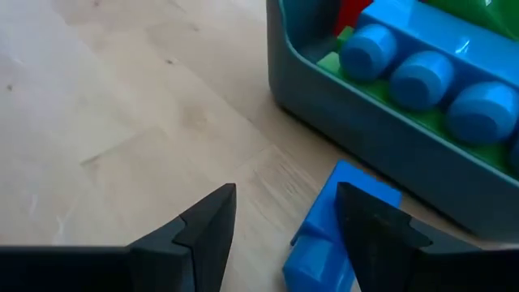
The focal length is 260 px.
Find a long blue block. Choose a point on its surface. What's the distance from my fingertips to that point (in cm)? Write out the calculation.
Where the fingertips would meet: at (286, 193), depth ≈ 10.9 cm
Long blue block: at (422, 77), depth ≈ 12.6 cm
Forward = object depth − fingertip depth = 12.6 − 10.9 = 1.7 cm
Right of the fingertips ≈ 6.8 cm
Down from the fingertips ≈ -5.3 cm
Total distance = √(forward² + right² + down²) = √(1.7² + 6.8² + (-5.3)²) = 8.8 cm
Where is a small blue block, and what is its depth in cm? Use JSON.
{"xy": [332, 227], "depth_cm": 10.2}
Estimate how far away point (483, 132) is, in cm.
12.1
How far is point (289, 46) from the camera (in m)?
0.131
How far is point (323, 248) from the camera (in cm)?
9.8
